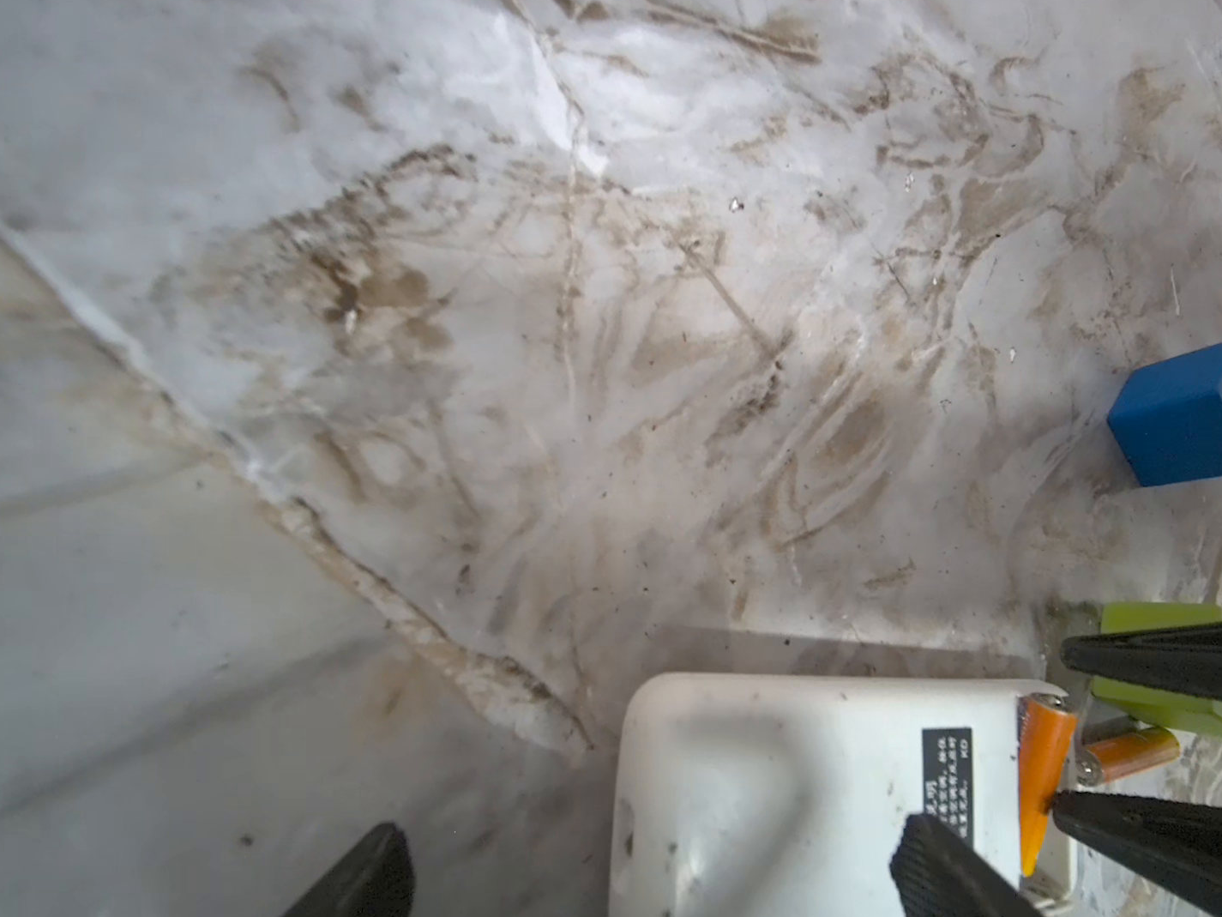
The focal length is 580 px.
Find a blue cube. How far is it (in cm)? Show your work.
Location: (1191, 418)
Endpoints: (1175, 358), (1212, 477)
Size in the image = √((1212 - 1175)² + (477 - 358)²) = 125 px
True size ≈ 3.9 cm
Depth = focal length · true size / size in the image = 580 · 3.9 / 125 = 18.1 cm
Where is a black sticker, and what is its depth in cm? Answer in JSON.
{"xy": [946, 743], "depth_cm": 13.0}
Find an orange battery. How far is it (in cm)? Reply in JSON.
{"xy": [1049, 721], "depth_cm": 14.2}
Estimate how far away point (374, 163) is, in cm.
10.8
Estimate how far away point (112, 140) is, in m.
0.092
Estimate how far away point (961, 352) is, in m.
0.172
